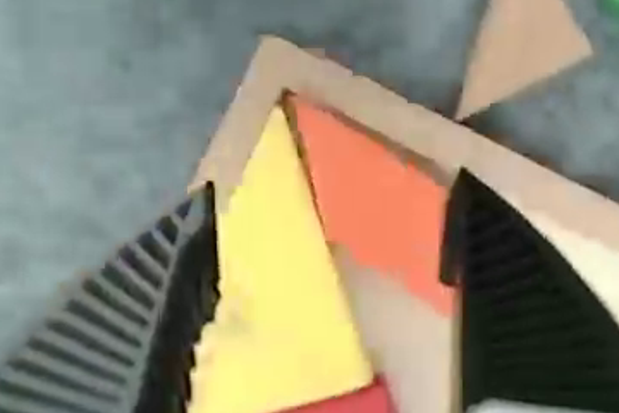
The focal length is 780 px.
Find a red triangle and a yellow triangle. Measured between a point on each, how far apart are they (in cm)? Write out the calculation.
Red triangle: at (379, 205), depth ≈ 17.4 cm
Yellow triangle: at (281, 348), depth ≈ 17.8 cm
Difference across the image ≈ 4.0 cm
Depth difference = 17.8 - 17.4 = 0.4 cm
Straight-line distance = √(difference across the image² + depth difference²) = √(4.0² + 0.4²) = 4.0 cm
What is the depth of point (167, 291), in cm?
10.0
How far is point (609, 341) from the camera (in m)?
0.091
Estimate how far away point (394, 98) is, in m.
0.175
